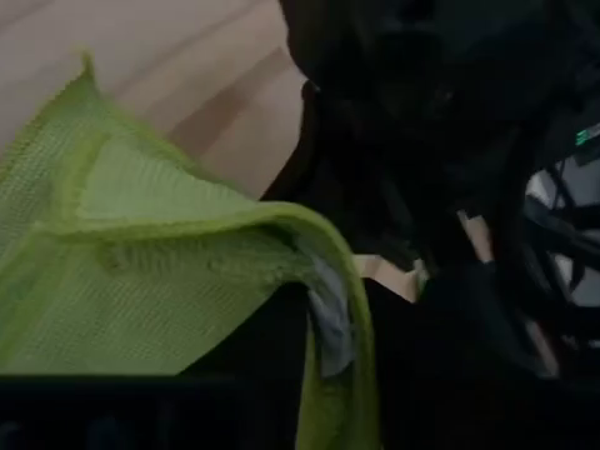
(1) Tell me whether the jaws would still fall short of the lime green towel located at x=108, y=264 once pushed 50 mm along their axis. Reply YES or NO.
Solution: NO.
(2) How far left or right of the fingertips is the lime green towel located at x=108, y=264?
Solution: Left by 74 mm.
